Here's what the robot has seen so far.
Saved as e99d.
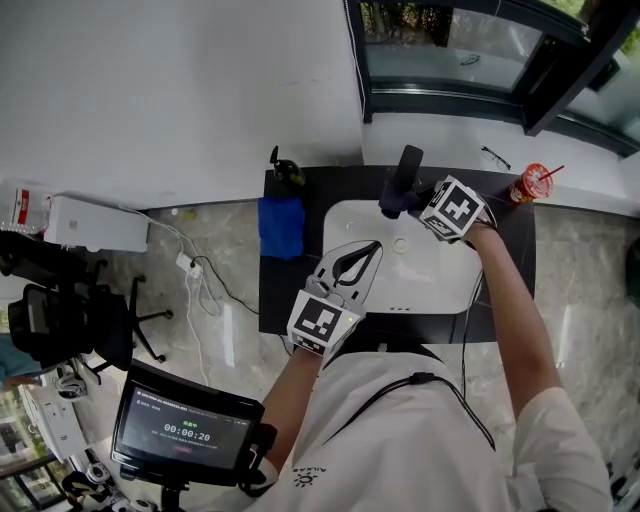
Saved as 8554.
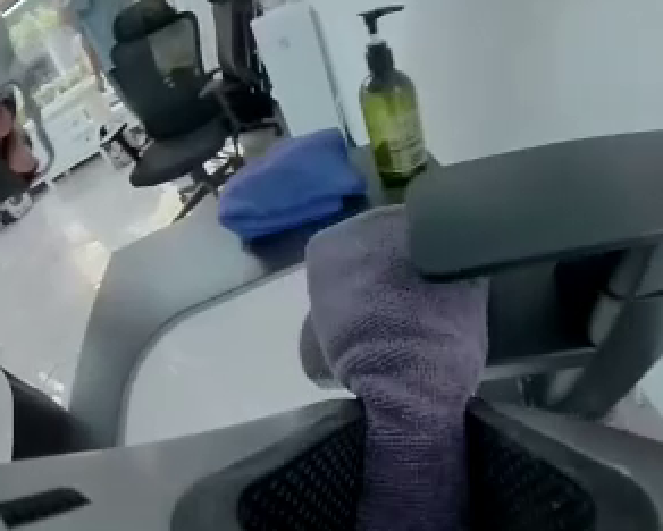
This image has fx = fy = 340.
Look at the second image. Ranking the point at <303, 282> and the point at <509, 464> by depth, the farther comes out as the point at <303, 282>.
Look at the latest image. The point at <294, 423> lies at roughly 4in from the camera.
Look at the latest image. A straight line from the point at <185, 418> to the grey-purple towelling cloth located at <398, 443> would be 10in long.
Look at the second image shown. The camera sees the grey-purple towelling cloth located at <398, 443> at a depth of 4in.
